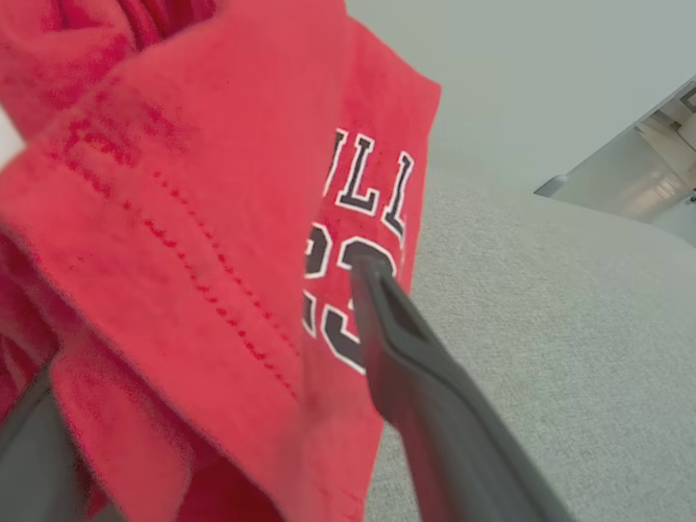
**I need to know which of pixel (639, 33) and pixel (508, 398) is farther from the camera.**
pixel (639, 33)

**Work out how much farther pixel (644, 68) lies from the camera than pixel (477, 279) does. (Unit: m)**
0.592

**Report the depth value at pixel (99, 440). (Unit: m)**
0.067

**Estimate the camera's range to pixel (635, 337). (Unit: m)**
0.400

**Taking depth into account, what's the distance between pixel (99, 440) and pixel (635, 337) (m)?**
0.404

**depth from camera for pixel (432, 214)
(Unit: m)**
0.346

**distance pixel (639, 33) and pixel (508, 398)
(Unit: m)**
0.774

